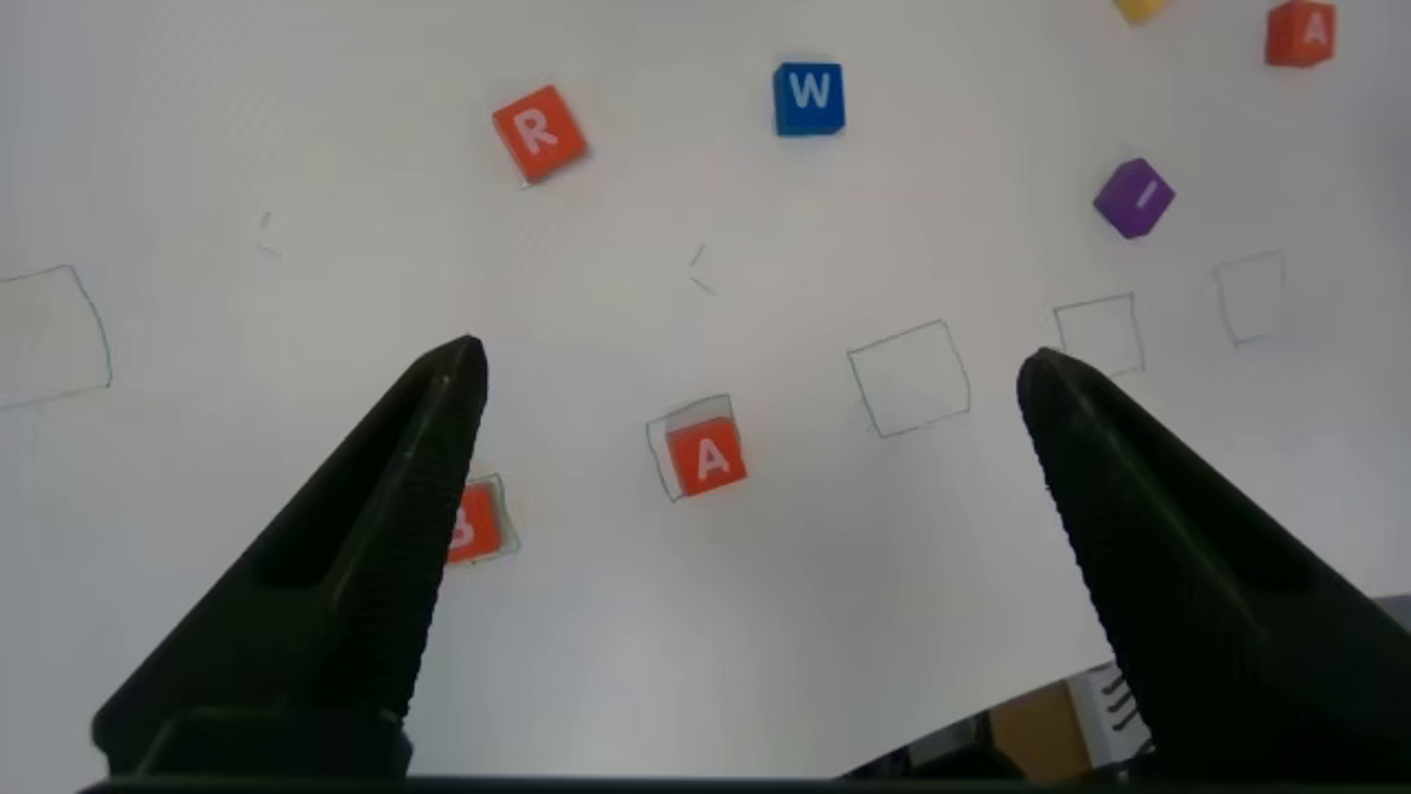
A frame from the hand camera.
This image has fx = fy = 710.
> From the camera, how far is the square at <909, 367>?
(a) 1145 mm (b) 363 mm (c) 205 mm (d) 645 mm
b
> need width of the block at <810, 113>
(a) 33 mm (b) 67 mm
a
> Using depth, how far is the block at <810, 113> from the square at <909, 367>?
(a) 75 mm (b) 425 mm (c) 238 mm (d) 134 mm
d
